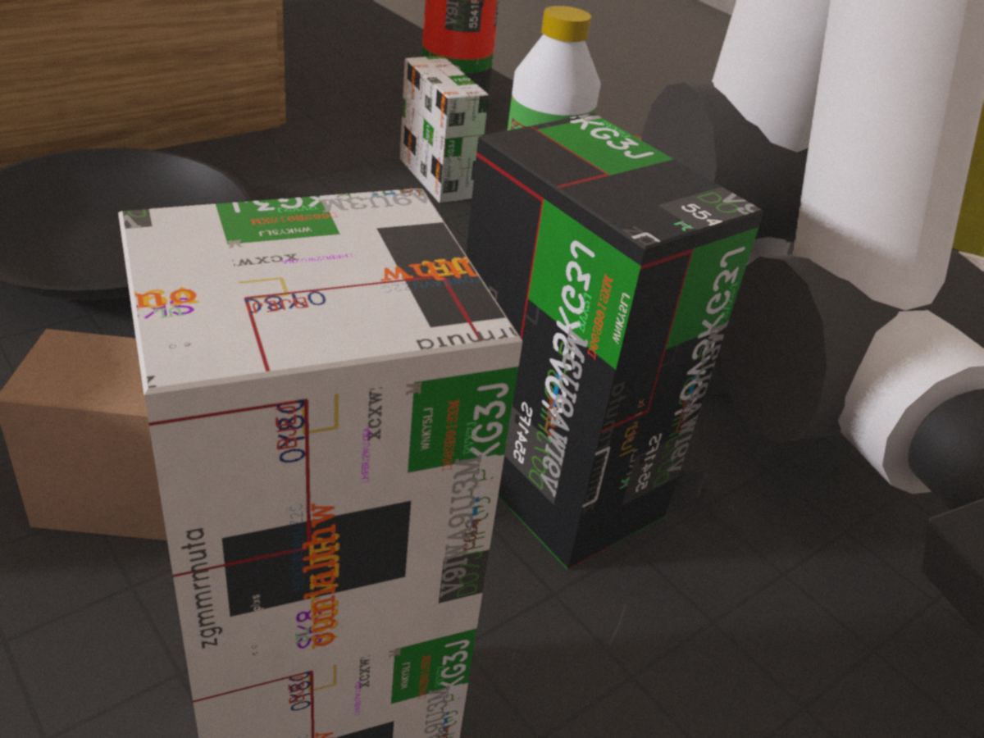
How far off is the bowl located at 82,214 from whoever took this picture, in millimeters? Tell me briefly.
Roughly 584mm.
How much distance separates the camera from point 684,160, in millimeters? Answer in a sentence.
It's roughly 460mm from the lens.
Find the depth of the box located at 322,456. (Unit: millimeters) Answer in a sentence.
The camera is 188mm from the box located at 322,456.
